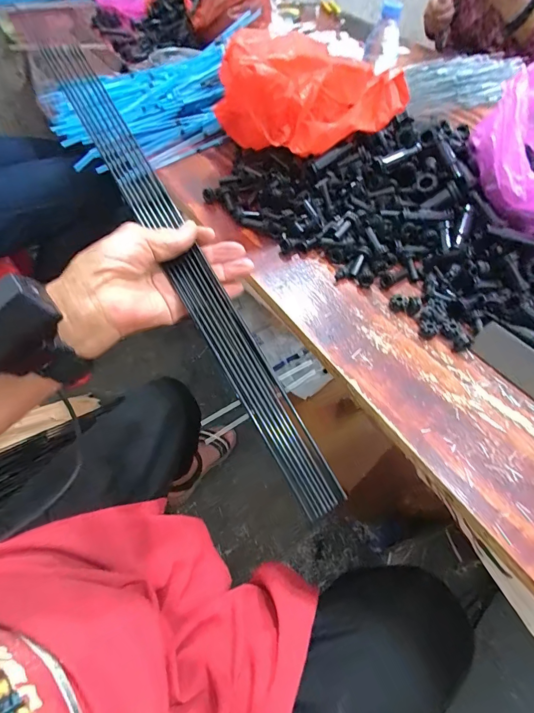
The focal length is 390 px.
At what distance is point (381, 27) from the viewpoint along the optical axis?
0.636 meters

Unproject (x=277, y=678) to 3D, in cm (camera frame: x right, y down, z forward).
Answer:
(0.9, 29.3, 35.3)

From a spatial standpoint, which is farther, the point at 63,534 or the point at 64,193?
the point at 64,193

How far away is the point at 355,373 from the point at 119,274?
23.2 cm

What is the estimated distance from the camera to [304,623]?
1.327 feet

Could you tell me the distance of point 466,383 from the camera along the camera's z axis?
0.384 m

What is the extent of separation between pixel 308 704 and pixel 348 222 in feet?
1.588

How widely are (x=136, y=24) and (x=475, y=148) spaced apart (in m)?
0.864

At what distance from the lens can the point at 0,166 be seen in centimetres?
78.4

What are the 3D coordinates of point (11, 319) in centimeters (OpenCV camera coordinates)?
(-14.3, -2.0, 21.7)

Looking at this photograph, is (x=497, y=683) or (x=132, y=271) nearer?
(x=132, y=271)

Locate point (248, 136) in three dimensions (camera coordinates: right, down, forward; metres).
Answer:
(-0.028, -0.338, 0.597)

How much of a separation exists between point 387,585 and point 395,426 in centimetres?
20.5

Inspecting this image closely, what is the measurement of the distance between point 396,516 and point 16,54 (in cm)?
154.4

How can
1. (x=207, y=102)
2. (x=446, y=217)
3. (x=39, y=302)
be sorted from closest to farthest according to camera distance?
1. (x=39, y=302)
2. (x=446, y=217)
3. (x=207, y=102)

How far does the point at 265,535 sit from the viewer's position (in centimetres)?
94.8

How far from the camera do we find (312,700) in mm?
341

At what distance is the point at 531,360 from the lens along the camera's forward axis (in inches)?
15.84

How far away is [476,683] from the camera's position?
0.840 m

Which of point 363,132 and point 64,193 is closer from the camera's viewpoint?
point 363,132

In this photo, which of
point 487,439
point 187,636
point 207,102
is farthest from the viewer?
point 207,102

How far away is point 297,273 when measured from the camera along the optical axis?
0.460 metres

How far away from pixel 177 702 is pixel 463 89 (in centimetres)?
111.0
